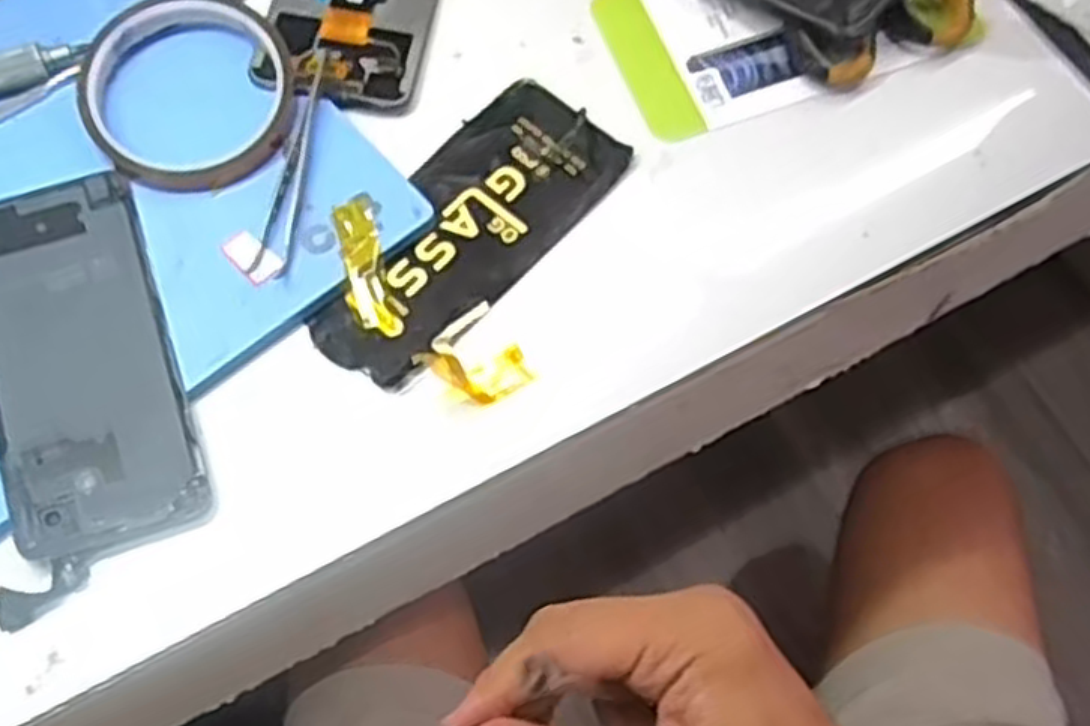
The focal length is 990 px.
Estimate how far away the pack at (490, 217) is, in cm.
41.5
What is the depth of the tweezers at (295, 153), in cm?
41.3
